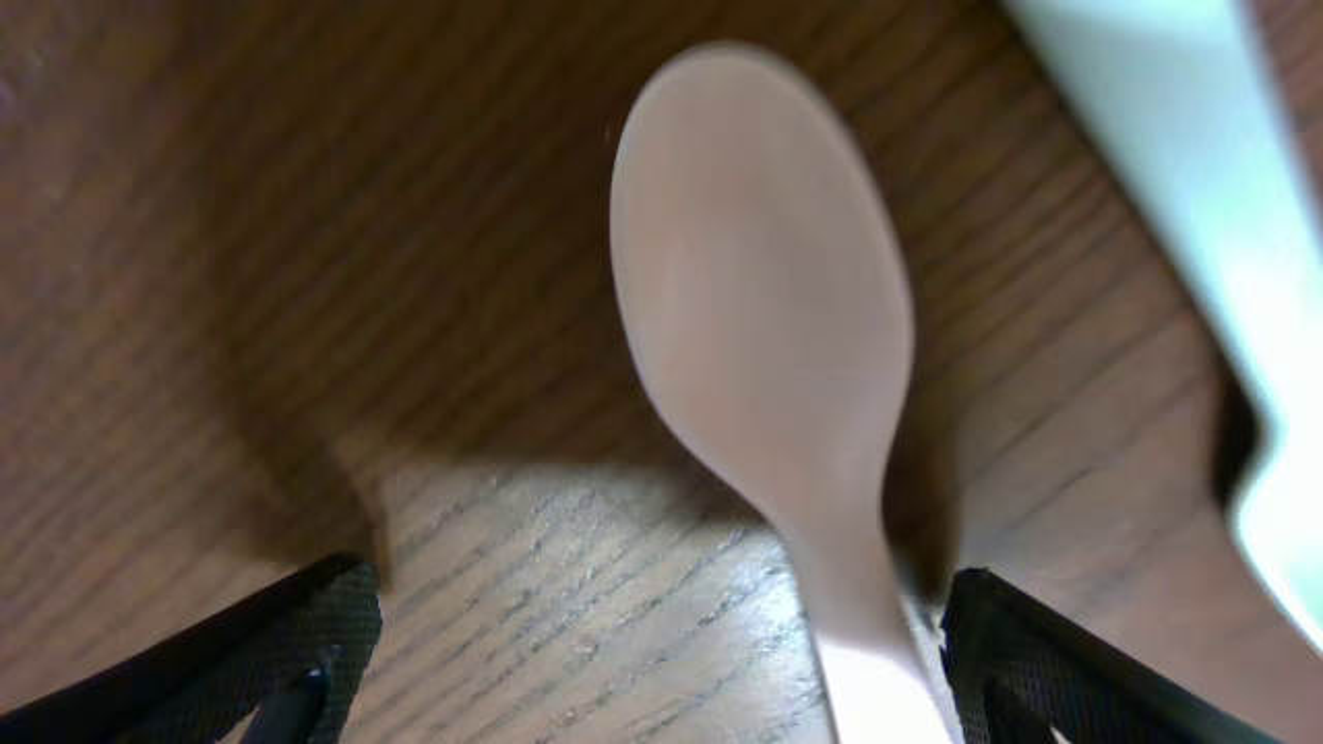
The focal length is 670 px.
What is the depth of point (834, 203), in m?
0.08
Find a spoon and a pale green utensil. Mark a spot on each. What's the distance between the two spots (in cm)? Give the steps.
Spoon: at (763, 311), depth ≈ 8.5 cm
Pale green utensil: at (1179, 187), depth ≈ 7.9 cm
Gap in the image plane ≈ 5.1 cm
Depth gap = 8.5 - 7.9 = 0.6 cm
Distance = √(gap in the image plane² + depth gap²) = √(5.1² + 0.6²) = 5.1 cm
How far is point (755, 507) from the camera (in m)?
0.10
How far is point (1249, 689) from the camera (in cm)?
10.2
